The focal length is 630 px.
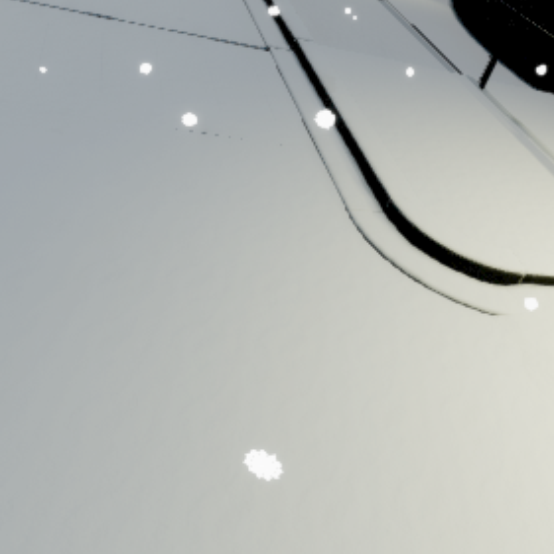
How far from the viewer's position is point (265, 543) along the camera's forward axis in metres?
3.67

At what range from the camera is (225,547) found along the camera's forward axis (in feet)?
11.8

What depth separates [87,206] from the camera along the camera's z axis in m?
5.42

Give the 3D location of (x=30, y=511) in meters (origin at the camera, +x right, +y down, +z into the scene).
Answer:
(-1.26, 1.17, 3.46)

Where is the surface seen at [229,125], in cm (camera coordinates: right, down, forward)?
(-55, -182, 727)

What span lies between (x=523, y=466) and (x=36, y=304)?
141 inches

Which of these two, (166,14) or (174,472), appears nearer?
(174,472)

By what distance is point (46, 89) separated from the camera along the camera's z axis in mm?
6725

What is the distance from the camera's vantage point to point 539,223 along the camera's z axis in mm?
6970

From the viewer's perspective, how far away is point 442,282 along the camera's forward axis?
5915 mm

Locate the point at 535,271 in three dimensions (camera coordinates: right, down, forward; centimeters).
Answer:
(252, -9, 611)

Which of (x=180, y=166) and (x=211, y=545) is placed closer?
(x=211, y=545)

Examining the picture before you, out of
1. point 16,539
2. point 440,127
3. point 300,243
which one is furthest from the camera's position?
point 440,127

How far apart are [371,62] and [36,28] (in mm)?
4965

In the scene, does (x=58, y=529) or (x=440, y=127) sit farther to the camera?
(x=440, y=127)

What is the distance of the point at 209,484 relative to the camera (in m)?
3.84

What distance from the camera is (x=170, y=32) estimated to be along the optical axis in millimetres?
9001

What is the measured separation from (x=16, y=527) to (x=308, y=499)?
1586 millimetres

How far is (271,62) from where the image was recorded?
9.20m

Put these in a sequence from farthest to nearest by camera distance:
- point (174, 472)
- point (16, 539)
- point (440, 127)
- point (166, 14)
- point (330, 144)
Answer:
point (166, 14)
point (440, 127)
point (330, 144)
point (174, 472)
point (16, 539)

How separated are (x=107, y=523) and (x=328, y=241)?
329 cm

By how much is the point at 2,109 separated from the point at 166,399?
3768 mm

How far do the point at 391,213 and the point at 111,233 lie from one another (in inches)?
112
